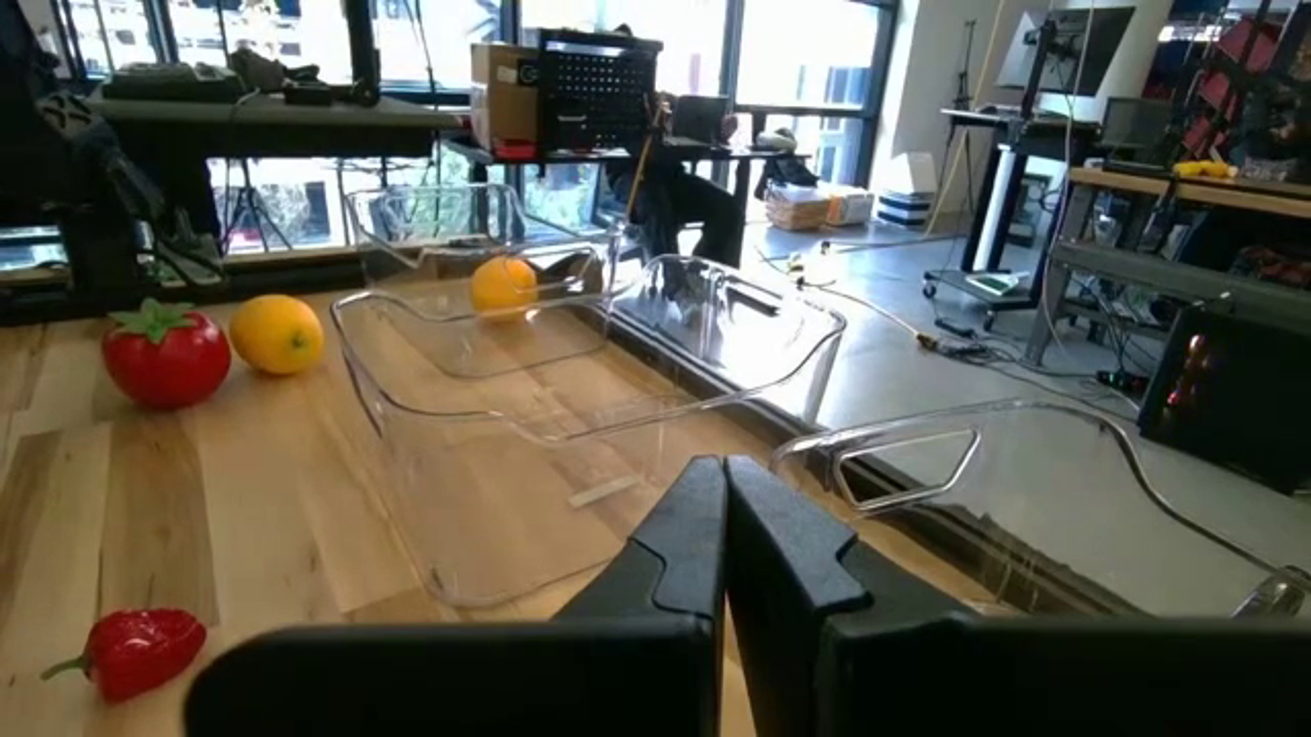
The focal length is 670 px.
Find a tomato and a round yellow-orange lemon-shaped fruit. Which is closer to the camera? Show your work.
Tomato: at (166, 351), depth ≈ 42.0 cm
Round yellow-orange lemon-shaped fruit: at (275, 330), depth ≈ 48.0 cm
Compare the depths: 42.0 < 48.0
Closer to the camera: tomato
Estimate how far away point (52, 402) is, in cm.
44.4
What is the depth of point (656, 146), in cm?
273.9
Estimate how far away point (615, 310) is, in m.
0.63
